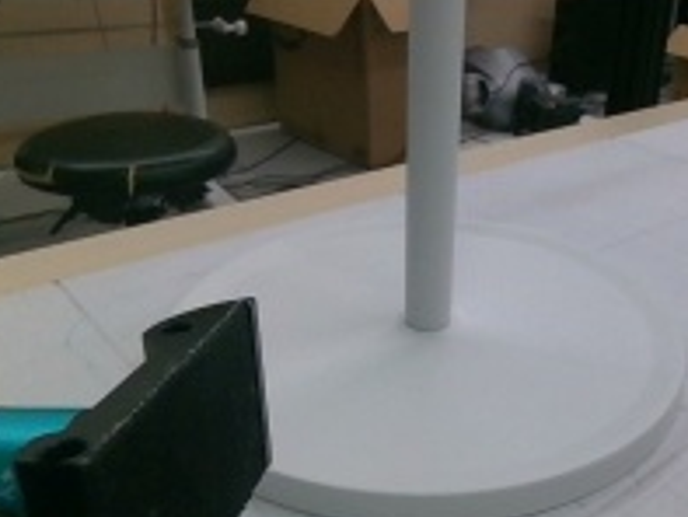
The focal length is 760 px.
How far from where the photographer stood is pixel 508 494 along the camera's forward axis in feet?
0.714

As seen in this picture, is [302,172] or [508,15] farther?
[508,15]

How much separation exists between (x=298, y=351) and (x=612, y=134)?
39.3 centimetres

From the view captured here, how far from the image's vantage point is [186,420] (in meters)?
0.084

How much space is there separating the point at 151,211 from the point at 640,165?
0.836 m

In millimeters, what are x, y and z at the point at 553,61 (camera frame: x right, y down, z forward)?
(907, -856, 3223)

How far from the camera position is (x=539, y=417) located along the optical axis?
0.248 metres

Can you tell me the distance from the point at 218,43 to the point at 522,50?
4.270 ft

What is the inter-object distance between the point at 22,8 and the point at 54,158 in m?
1.159

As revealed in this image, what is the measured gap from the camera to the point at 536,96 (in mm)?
2512

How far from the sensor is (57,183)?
1146 millimetres

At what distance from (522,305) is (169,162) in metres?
0.928

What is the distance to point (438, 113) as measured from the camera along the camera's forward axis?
26.6 cm

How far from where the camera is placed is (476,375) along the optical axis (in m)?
0.273

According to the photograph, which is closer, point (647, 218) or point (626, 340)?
point (626, 340)

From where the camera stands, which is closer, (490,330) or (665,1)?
(490,330)

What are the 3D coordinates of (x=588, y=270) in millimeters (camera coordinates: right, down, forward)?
(116, 5, 346)

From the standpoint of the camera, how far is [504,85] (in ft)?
8.461

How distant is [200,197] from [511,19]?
2.302 metres

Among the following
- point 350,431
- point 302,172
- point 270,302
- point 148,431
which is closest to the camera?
point 148,431

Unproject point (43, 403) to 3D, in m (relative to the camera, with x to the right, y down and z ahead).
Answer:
(-0.104, 0.052, 0.290)

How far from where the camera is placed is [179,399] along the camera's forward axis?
82 millimetres

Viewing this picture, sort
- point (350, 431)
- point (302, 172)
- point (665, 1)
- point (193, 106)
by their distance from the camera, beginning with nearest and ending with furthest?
point (350, 431) < point (665, 1) < point (193, 106) < point (302, 172)
